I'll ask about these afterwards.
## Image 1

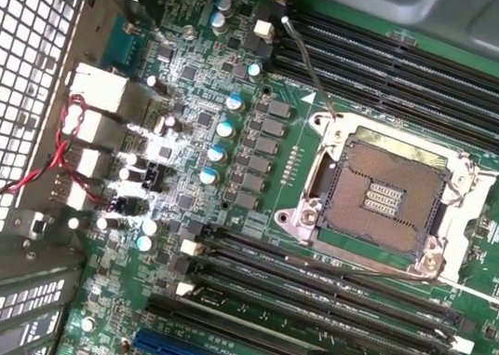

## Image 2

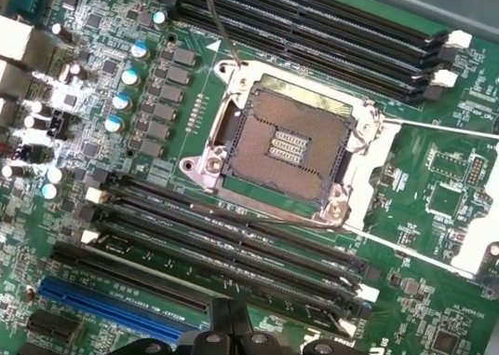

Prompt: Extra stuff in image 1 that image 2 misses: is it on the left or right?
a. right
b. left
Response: b.

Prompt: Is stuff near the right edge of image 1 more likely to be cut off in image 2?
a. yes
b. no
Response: b.

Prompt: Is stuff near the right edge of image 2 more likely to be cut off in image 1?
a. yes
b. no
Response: a.

